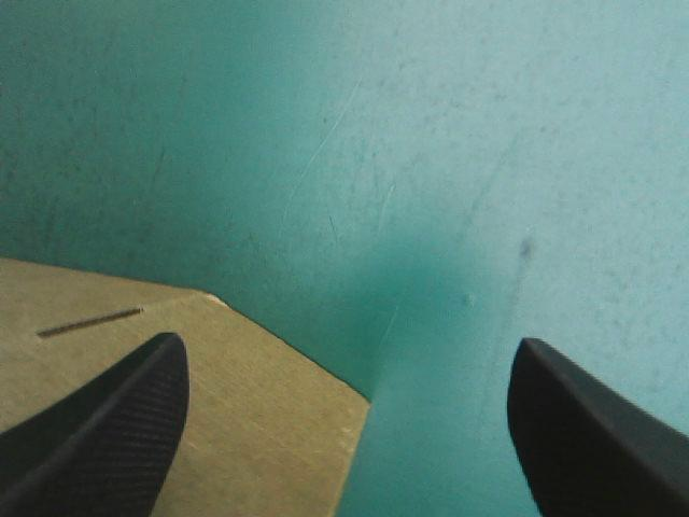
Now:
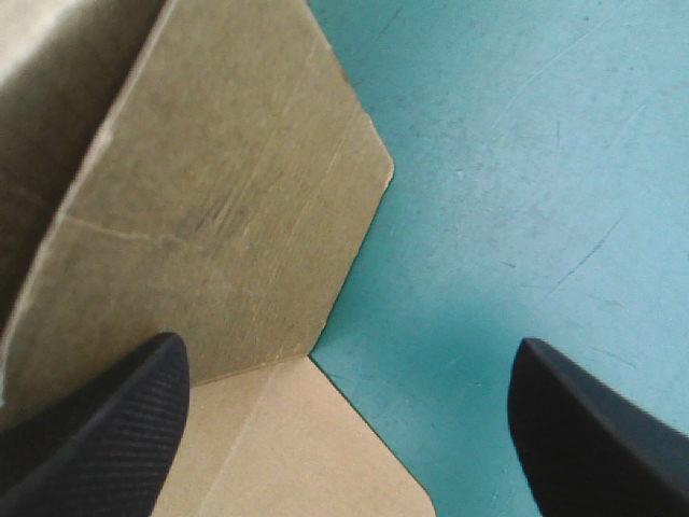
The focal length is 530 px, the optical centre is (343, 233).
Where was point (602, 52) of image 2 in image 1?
[344, 146]
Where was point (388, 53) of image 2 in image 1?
[166, 195]
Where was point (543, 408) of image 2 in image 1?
on the gripper
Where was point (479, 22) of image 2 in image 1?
[235, 145]
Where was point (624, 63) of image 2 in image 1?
[365, 150]
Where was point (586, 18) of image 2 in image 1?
[322, 119]
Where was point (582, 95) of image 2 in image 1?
[341, 188]
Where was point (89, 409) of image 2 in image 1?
on the gripper
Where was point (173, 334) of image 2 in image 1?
on the gripper
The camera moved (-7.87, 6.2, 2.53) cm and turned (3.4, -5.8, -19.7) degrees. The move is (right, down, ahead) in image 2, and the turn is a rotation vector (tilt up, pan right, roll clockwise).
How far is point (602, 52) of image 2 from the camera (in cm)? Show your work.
In image 1: (344, 146)
Lens distortion: small
Corrected for the turn = (344, 146) rotated by (-3.4, 5.8, 19.7) degrees = (421, 191)
Shift in x = 421 − 602 = -181 px
Pixels from centre = 421 − 343 = 78 px
Depth = (focal length × move right − pixels from centre × move ahead) / shift = (530 × (-7.87) − 78 × 2.53) / (-181) = (-4171.1 − 197.34) / (-181) = -4368.44 / (-181) = 24.1 cm
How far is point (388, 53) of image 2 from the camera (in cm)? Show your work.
In image 1: (166, 195)
Lens distortion: small
Corrected for the turn = (166, 195) rotated by (-3.4, 5.8, 19.7) degrees = (241, 180)
Shift in x = 241 − 388 = -147 px
Pixels from centre = 241 − 343 = -102 px
Depth = (focal length × move right − pixels from centre × move ahead) / shift = (530 × (-7.87) − (-102) × 2.53) / (-147) = (-4171.1 − (-258.06)) / (-147) = -3913.04 / (-147) = 26.6 cm
